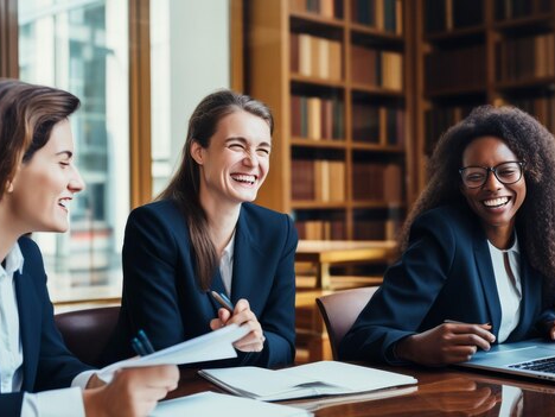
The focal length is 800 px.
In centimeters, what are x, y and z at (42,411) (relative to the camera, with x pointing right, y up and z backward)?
(-35, -30, -117)

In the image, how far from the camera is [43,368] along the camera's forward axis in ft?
5.24

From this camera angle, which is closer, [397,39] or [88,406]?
[88,406]

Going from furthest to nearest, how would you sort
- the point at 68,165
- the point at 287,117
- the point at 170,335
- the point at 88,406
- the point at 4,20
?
1. the point at 287,117
2. the point at 4,20
3. the point at 170,335
4. the point at 68,165
5. the point at 88,406

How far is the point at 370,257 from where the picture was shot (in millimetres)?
4285

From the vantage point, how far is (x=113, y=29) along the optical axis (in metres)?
4.40

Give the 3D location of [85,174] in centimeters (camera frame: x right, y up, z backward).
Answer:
(-105, 19, -433)

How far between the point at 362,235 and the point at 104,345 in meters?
3.78

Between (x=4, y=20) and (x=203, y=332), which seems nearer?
(x=203, y=332)

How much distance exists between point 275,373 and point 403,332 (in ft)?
1.24

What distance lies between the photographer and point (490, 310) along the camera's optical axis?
2.02 metres

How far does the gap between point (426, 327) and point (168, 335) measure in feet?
2.17

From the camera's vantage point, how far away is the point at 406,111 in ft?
19.3

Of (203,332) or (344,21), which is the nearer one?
(203,332)

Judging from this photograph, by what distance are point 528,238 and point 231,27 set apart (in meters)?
3.25

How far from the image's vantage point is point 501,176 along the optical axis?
6.90 feet

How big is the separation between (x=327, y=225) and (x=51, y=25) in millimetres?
2253

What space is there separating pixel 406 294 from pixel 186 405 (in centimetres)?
79

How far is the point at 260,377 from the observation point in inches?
59.5

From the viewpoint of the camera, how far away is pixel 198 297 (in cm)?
198

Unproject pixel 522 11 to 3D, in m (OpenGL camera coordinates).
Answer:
(1.65, 1.32, -5.39)

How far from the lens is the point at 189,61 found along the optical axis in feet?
15.6

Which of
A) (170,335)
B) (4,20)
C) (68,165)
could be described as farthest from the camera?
(4,20)
